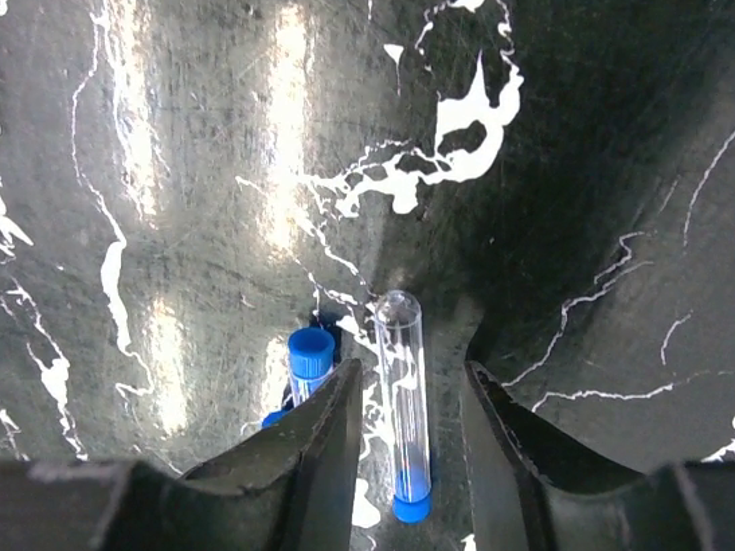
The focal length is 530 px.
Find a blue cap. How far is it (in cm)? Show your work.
Position in the image: (311, 344)
Edges: (311, 327), (311, 378)
Size in the image = 378 - 327 = 51 px
Actual size ≈ 1.5 cm
Depth = focal length × actual size / size in the image = 530 × 1.5 / 51 = 15.6 cm
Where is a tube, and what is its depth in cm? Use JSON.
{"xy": [398, 308], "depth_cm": 14.3}
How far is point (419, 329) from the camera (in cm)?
14.6
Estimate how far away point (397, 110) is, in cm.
11.5
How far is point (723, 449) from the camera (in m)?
0.143
